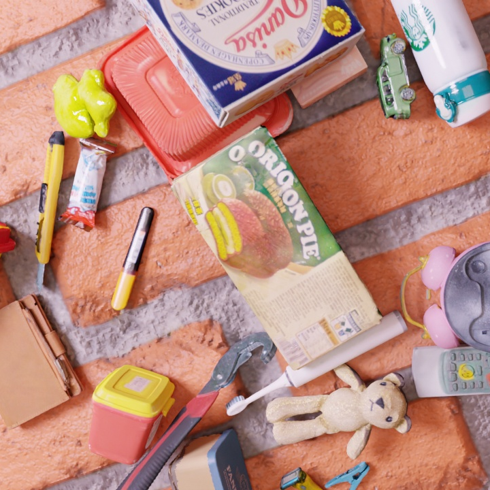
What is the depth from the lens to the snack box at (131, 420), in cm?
69.2
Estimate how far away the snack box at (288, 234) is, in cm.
65.7
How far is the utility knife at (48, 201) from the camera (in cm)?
71.5
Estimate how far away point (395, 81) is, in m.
0.65
